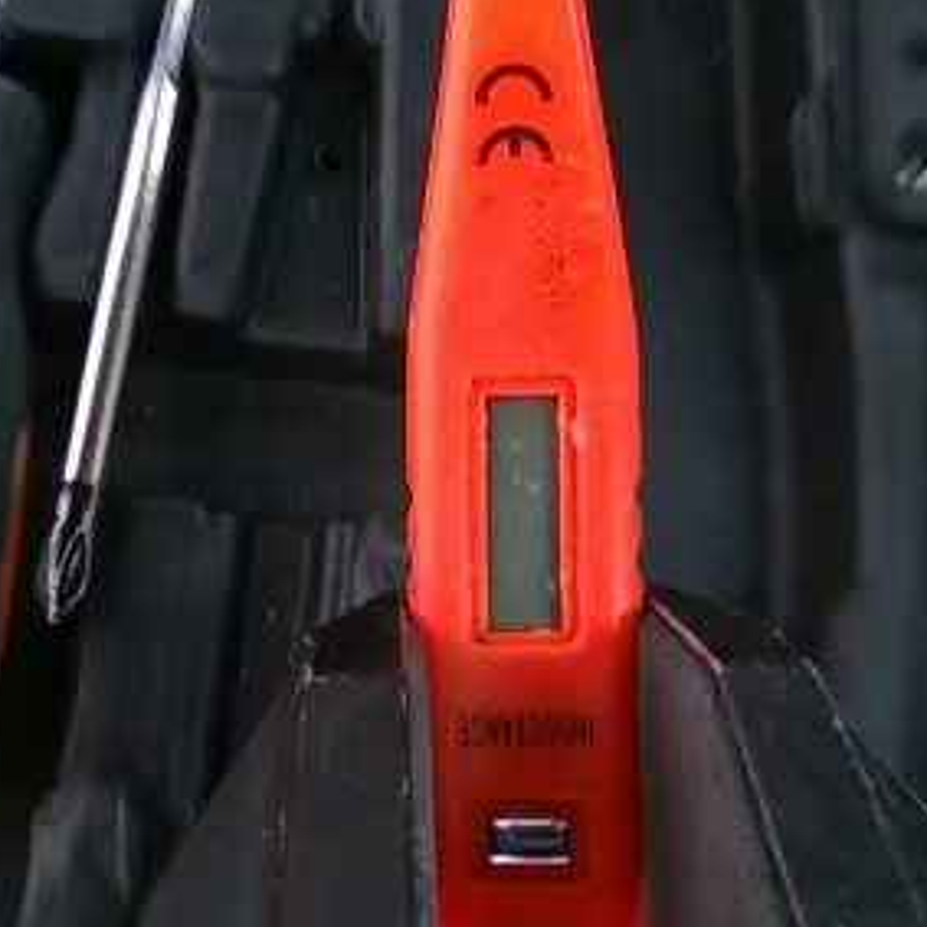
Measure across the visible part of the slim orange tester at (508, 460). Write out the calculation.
Physical size ≈ 1.7 cm
Opposite edges: (407, 461), (640, 459)
Size in the image = √((640 − 407)² + (461 − 459)²) = 233 px
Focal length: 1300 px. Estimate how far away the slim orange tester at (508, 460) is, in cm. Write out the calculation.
Distance from the camera = focal length × physical size / size in the image = 1300 × 1.7 / 233 = 9.5 cm
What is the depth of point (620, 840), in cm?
9.2
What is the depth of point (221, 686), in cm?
13.5
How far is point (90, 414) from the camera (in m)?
0.14
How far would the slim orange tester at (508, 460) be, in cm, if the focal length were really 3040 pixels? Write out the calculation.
Distance from the camera = focal length × physical size / size in the image = 3040 × 1.7 / 233 = 22.2 cm
